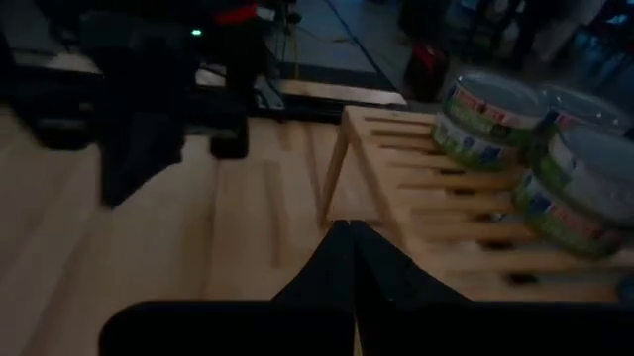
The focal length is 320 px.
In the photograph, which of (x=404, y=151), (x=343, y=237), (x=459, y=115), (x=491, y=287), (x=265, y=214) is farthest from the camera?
(x=265, y=214)

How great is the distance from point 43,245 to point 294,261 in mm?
267

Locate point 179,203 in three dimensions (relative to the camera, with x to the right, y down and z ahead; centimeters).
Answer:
(-18.0, 3.0, 41.7)

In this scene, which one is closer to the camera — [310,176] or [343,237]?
[343,237]

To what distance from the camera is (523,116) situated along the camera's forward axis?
0.822 feet

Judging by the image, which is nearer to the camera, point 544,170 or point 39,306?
point 544,170

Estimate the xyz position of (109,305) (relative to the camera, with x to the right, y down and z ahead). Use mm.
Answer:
(-199, 119, 303)

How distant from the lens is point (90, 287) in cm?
31.1

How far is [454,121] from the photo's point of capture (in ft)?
0.92

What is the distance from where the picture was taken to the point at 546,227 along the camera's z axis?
0.776 feet

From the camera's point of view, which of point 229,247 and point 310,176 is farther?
point 310,176

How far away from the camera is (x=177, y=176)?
45.3 cm

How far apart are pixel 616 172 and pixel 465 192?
9.7 cm

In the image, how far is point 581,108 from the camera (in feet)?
0.93

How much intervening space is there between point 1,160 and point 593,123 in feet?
2.16

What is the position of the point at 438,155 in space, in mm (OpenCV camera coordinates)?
(114, -23, 306)

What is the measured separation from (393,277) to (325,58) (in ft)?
9.94

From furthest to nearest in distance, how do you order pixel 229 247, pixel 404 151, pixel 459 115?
1. pixel 229 247
2. pixel 404 151
3. pixel 459 115

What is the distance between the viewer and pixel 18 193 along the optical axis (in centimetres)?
37.9

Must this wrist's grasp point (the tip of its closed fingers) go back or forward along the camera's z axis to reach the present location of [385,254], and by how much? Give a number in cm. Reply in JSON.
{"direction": "back", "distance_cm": 3.0}

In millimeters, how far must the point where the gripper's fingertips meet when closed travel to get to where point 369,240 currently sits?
21

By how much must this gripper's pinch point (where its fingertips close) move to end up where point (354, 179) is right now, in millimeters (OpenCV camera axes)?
(48, -19, 418)

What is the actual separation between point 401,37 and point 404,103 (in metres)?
3.54

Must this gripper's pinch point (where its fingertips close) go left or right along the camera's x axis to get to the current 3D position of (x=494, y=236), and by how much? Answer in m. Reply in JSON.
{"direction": "right", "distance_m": 0.117}

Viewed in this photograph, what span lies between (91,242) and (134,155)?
16.8 cm

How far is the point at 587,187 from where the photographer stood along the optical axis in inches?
8.34

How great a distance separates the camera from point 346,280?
0.07 metres
